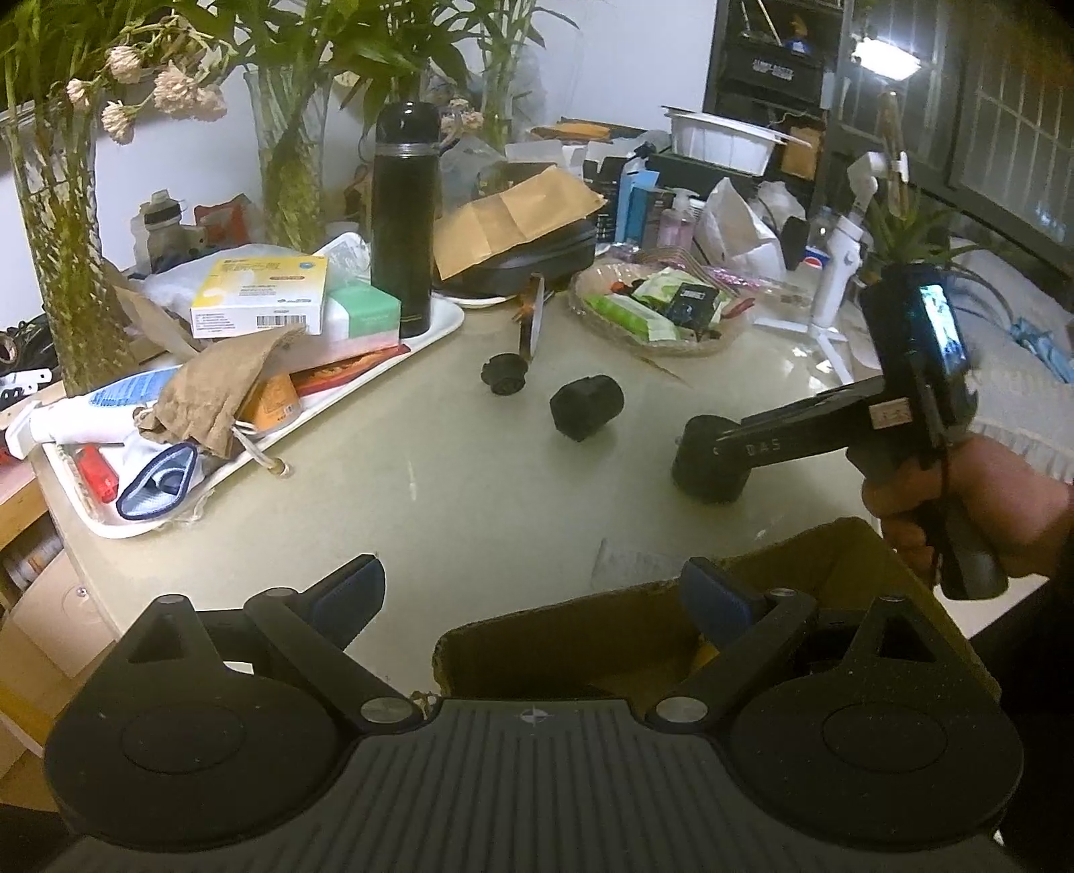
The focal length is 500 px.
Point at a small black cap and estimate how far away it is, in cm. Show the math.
Pixel: (505, 371)
Endpoints: (481, 374), (525, 374)
Apparent size = 525 - 481 = 44 px
Physical size ≈ 3.8 cm
Depth = focal length · physical size / apparent size = 500 · 3.8 / 44 = 43.2 cm
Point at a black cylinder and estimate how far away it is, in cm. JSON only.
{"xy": [408, 128], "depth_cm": 37.3}
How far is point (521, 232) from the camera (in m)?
0.522
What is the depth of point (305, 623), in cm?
8.3
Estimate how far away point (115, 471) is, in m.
0.294
